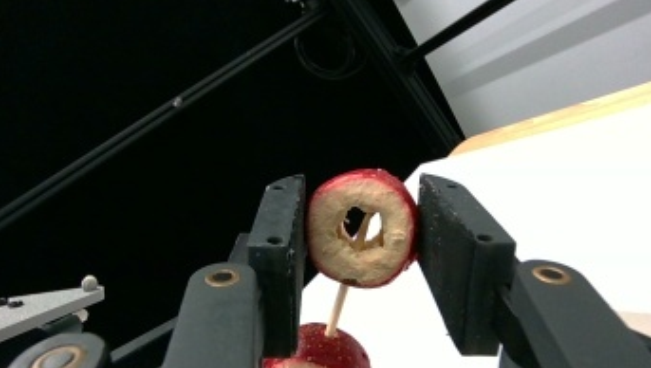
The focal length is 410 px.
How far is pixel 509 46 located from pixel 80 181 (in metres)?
1.526

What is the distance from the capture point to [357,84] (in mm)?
1593

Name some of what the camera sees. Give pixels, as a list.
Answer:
- wooden skewer [336, 308]

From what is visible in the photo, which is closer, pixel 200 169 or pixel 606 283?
pixel 606 283

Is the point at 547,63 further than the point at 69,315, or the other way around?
the point at 547,63

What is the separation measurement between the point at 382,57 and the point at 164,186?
2.825 feet

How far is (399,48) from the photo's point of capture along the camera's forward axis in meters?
1.493

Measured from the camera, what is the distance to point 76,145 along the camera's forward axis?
117.5 cm

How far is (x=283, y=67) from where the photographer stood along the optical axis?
1475 mm

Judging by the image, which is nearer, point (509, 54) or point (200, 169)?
point (200, 169)

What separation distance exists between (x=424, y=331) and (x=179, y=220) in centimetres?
112.5

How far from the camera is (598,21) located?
4.282ft

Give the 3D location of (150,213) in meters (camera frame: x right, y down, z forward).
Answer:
(-0.530, 0.089, 1.253)

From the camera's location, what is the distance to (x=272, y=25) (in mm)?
1469

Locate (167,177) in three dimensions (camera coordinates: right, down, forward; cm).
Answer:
(-48.8, -2.1, 128.0)

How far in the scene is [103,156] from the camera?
3.899 feet

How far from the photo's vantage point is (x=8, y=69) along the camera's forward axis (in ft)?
3.678

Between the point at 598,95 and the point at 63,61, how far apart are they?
1706 mm
